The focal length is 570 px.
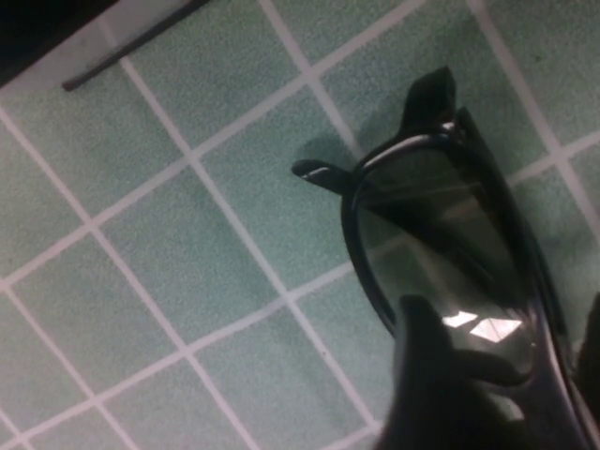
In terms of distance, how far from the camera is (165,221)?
173 mm

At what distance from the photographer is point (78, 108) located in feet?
0.55

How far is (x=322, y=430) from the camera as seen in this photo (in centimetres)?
18.5

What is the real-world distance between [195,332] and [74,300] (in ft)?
0.14

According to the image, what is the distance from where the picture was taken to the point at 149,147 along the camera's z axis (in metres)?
0.17

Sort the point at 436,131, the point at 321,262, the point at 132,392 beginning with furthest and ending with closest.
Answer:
the point at 132,392 → the point at 321,262 → the point at 436,131

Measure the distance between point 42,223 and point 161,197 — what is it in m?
0.04

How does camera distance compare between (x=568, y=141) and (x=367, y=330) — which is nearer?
(x=568, y=141)

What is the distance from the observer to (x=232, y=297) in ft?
0.58

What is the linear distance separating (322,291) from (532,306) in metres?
0.06

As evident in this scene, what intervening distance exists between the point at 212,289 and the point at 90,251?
0.04 metres

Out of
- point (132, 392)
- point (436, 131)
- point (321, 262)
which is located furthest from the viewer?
point (132, 392)

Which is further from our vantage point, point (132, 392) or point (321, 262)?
point (132, 392)

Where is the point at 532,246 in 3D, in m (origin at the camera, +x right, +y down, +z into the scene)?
(0.060, 0.002, 0.147)

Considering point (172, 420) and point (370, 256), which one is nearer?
point (370, 256)

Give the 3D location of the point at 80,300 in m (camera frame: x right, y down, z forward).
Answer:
(-0.072, 0.021, 0.188)

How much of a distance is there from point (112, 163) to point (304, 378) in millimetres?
88

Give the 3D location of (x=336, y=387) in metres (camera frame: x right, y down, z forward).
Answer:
(0.012, 0.047, 0.179)

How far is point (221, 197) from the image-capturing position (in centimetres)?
16.6

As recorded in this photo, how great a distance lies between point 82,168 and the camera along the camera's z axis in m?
0.17

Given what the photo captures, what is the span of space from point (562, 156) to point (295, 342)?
9.2cm

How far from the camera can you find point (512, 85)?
14.2 centimetres

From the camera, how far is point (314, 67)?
150mm
